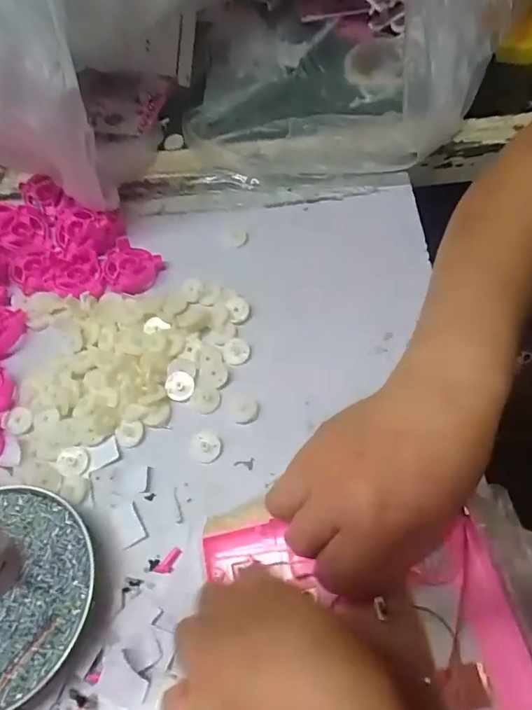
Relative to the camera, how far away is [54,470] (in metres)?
0.378

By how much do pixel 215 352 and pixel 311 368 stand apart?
0.082 meters

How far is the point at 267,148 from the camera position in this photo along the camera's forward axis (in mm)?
518

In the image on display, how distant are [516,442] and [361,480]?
0.208 metres

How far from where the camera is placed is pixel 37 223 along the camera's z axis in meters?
0.503

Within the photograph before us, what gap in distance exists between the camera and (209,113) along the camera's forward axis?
22.08 inches

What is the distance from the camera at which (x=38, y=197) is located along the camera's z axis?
516mm

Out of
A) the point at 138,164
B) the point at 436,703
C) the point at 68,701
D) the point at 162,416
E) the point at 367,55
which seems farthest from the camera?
the point at 367,55

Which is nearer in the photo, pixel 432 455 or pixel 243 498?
pixel 432 455

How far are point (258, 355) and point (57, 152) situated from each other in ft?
0.766

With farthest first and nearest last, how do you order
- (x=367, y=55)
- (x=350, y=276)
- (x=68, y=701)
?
(x=367, y=55)
(x=350, y=276)
(x=68, y=701)

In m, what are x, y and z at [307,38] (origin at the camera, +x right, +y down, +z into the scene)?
(0.053, -0.401, 0.628)

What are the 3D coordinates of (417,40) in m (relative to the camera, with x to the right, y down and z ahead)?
(0.155, -0.322, 0.508)

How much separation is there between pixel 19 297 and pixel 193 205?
194 millimetres

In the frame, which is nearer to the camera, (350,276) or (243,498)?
(243,498)

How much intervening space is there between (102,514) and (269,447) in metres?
0.132

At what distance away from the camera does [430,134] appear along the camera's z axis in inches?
19.83

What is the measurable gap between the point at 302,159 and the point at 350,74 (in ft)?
0.569

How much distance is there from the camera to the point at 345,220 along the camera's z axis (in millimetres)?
487

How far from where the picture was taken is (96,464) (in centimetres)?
38.1

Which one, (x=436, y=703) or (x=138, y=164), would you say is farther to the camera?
(x=138, y=164)

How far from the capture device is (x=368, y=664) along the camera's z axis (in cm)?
20.3

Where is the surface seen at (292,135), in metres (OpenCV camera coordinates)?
(0.027, -0.229, 0.517)
